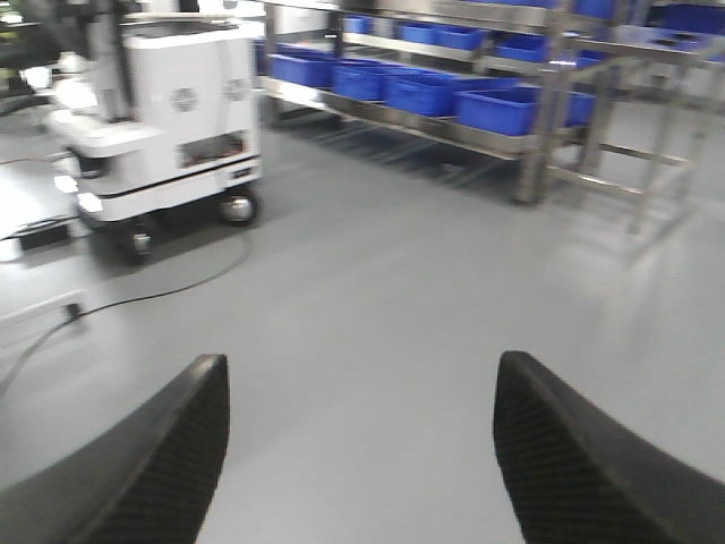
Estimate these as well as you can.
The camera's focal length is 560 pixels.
In terms of distance to the camera, which is greater: pixel column 408, row 408 or pixel column 335, row 260?
1. pixel column 335, row 260
2. pixel column 408, row 408
Answer: 1
Is pixel column 476, row 94 nearer to the point the photo was taken from than pixel column 504, row 282?
1. Yes
2. No
Answer: 2
How far is it from pixel column 440, row 407 over to pixel column 476, row 94?
1. 3 feet
2. 5 feet
3. 12 feet
4. 26 feet
Answer: 2
Which of these is closer to the viewer: pixel column 451, row 322 or pixel column 440, row 407?
1. pixel column 451, row 322
2. pixel column 440, row 407
Answer: 2
If I'm looking through this camera, how far away is pixel column 239, row 360?
1. 6 feet
2. 9 feet
3. 4 feet
Answer: 1
